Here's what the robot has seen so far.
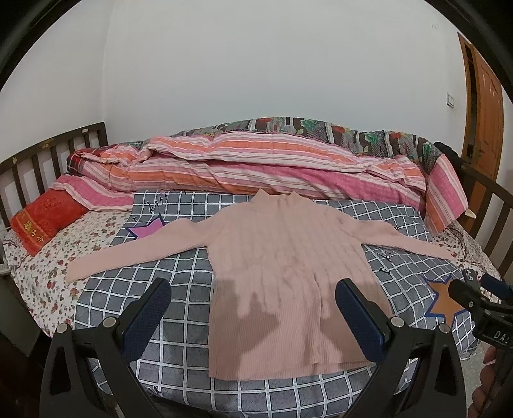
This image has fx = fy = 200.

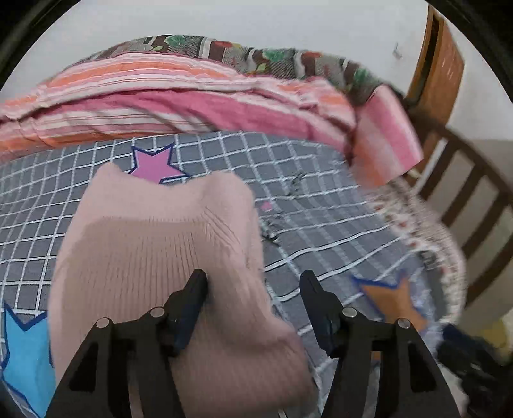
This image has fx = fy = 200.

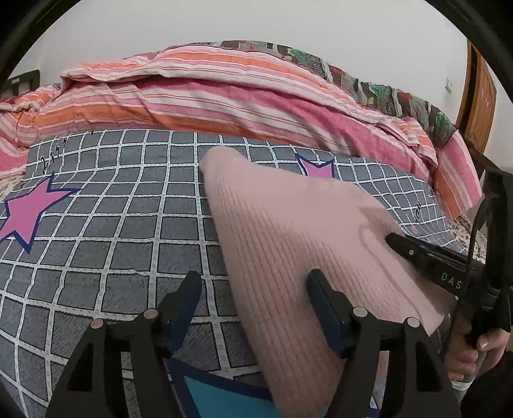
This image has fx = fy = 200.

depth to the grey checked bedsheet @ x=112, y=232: 0.153 meters
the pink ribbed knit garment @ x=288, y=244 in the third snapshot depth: 0.133 meters
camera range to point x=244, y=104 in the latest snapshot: 0.306 meters
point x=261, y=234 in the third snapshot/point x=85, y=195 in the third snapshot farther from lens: point x=85, y=195 in the third snapshot
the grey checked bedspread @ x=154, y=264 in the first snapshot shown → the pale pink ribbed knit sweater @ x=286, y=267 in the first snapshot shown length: 0.276 meters
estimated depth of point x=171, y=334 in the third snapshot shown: 0.065 meters
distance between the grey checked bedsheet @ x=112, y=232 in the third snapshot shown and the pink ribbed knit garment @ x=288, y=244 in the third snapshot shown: 0.160 meters
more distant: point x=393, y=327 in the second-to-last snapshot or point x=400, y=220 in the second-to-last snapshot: point x=400, y=220 in the second-to-last snapshot
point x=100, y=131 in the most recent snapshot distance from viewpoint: 0.236 meters
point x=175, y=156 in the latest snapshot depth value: 0.268 meters
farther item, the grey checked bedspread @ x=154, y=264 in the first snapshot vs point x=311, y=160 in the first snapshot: point x=311, y=160 in the first snapshot
